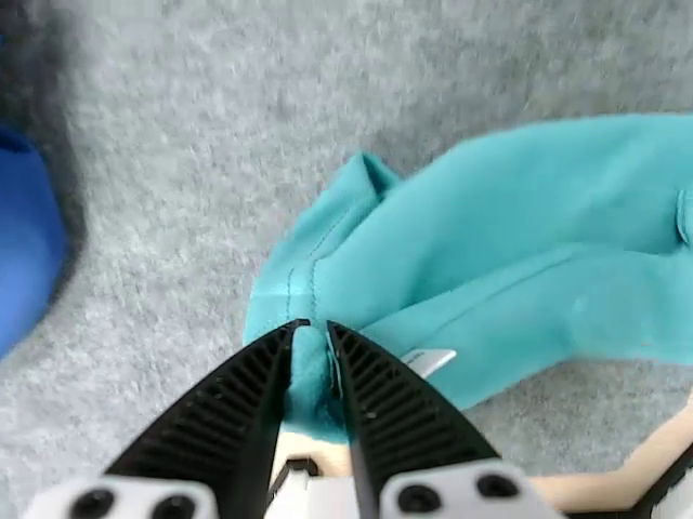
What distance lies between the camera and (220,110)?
0.215m

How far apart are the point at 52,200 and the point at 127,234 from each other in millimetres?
34

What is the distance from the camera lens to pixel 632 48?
0.203 metres

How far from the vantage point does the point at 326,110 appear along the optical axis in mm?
214

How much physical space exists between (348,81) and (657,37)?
12.8cm

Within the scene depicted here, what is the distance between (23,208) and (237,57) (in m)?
0.108

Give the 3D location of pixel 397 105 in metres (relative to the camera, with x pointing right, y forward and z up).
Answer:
(0.028, 0.213, 0.064)

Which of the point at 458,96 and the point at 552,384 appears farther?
the point at 552,384

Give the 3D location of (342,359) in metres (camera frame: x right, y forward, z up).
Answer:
(0.002, 0.115, -0.025)

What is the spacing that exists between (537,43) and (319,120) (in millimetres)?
95

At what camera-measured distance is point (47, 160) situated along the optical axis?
0.223 metres

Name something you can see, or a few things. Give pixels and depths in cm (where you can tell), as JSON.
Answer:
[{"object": "teal shirt", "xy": [509, 239]}, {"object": "blue shirt", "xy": [22, 249], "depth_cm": 20.7}]

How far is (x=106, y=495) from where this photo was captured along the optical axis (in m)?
0.072

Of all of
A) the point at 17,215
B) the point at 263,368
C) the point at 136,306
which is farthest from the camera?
the point at 136,306

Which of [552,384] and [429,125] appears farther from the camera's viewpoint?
[552,384]

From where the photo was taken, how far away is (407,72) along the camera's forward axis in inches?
8.20

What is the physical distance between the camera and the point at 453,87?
0.210m

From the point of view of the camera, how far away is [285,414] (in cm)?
12.0
